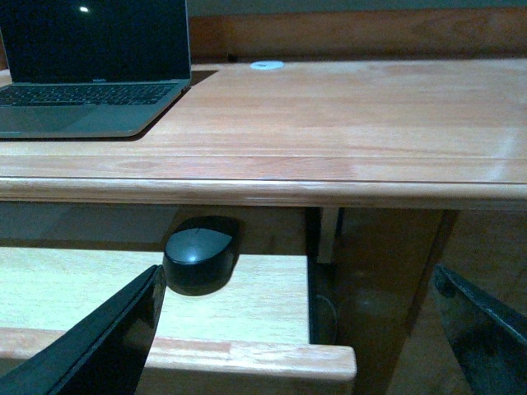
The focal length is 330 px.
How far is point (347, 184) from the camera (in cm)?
25.4
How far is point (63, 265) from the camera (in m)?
0.304
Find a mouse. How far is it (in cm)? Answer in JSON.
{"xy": [200, 255], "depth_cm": 26.3}
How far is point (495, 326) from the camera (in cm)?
7.5
